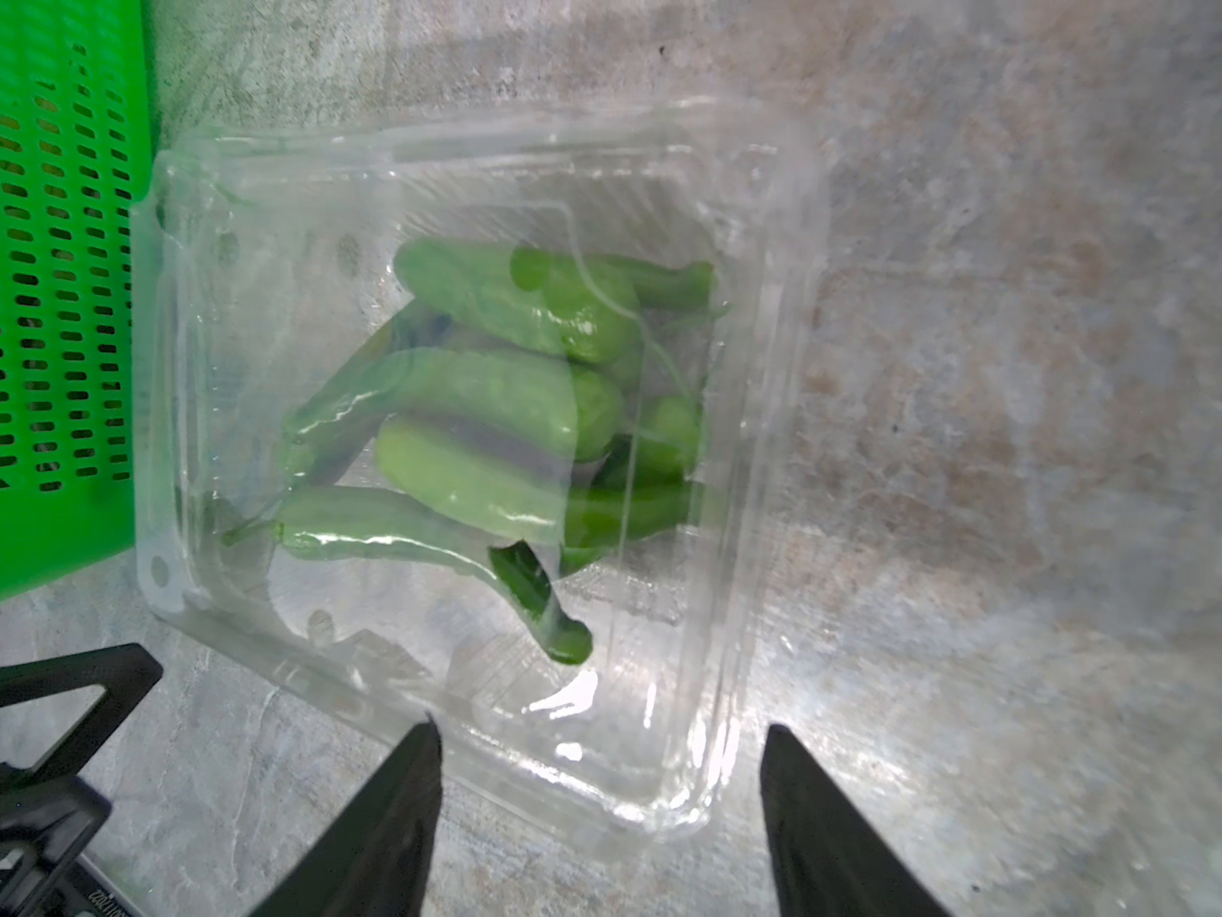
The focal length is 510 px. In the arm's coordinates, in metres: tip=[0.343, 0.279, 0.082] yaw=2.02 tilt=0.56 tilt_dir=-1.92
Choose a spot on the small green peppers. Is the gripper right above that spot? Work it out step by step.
Small green peppers: at (496, 397)
Spot straight below the gripper: (703, 620)
Offset right in the image ≈ -0.043 m
Offset up in the image ≈ 0.062 m
Image right, in the arm's axes = (cos(yaw), sin(yaw)) = (cos(2.02), sin(2.02)) = (-0.434, 0.901)
Image up, in the arm's axes = (-sin(yaw), cos(yaw)) = (-0.901, -0.434)
Move = offset right × image right + offset up × image up = -0.043 × (-0.434, 0.901) + 0.062 × (-0.901, -0.434) = (-0.037, -0.066) m
Target = tip + move = (0.343, 0.279) + (-0.037, -0.066) = (0.306, 0.213) m
Length of the move = √((-0.037)² + (-0.066)²) = 0.076 m
Lined up (within 0.02 m)? 0.076 ≥ 0.02, so no
